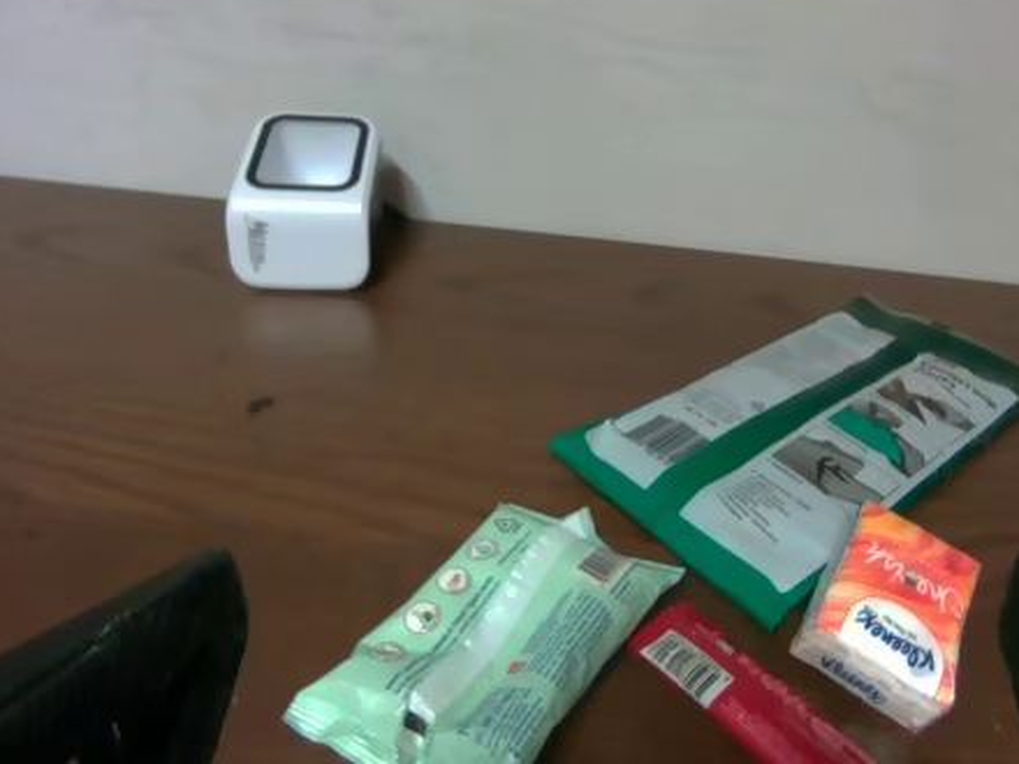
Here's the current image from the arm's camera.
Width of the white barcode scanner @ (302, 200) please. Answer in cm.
Just about 9.1 cm.
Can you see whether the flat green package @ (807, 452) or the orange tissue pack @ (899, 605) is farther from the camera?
The farther one is the flat green package.
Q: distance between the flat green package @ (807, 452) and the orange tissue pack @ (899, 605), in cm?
roughly 10.8 cm
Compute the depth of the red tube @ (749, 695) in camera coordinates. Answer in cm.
Estimated at 26.7 cm.
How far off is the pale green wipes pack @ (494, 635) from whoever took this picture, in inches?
I'd say 10.3 in.
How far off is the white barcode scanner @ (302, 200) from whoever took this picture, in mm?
Estimated at 479 mm.
